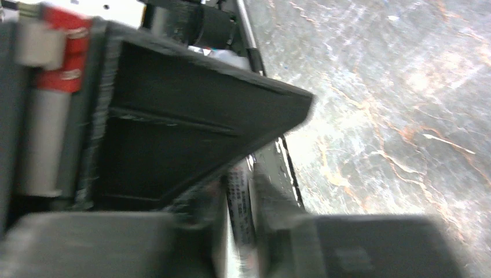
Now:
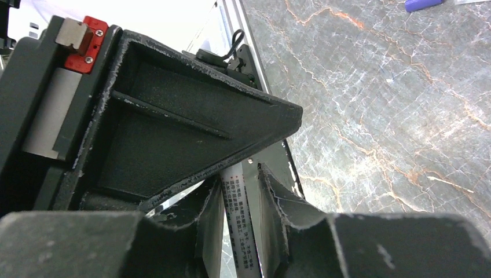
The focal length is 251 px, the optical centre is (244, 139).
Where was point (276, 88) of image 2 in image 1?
[261, 30]
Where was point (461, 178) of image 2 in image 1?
[462, 137]
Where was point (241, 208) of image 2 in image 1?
moved
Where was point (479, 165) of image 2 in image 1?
[486, 123]
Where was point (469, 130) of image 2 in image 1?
[482, 81]
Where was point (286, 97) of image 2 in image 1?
[272, 40]
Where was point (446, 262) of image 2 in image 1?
on the gripper
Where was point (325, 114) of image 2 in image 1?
[315, 61]
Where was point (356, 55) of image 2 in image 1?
out of view
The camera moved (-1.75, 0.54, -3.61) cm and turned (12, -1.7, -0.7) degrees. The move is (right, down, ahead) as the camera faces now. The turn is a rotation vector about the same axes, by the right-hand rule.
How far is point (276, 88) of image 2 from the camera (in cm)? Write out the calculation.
Match in image 1: (261, 30)
Lens distortion: small
Without the rotation = (261, 30) rotated by (-12, 1.7, 0.7) degrees = (268, 88)
Shift in x = 268 - 276 = -8 px, too small to triangulate
Depth ≈ 41.9 cm
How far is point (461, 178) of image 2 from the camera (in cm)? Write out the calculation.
Match in image 1: (462, 137)
Lens distortion: small
Without the rotation = (462, 137) rotated by (-12, 1.7, 0.7) degrees = (480, 194)
Shift in x = 480 - 461 = 19 px
Pixels from centre = 480 - 244 = 236 px
Depth = (focal length × move right - pixels from centre × move ahead) / shift = (251 × (-1.75) - 236 × (-3.61)) / 19 = (-439.25 - (-851.96)) / 19 = 412.71 / 19 = 21.7 cm
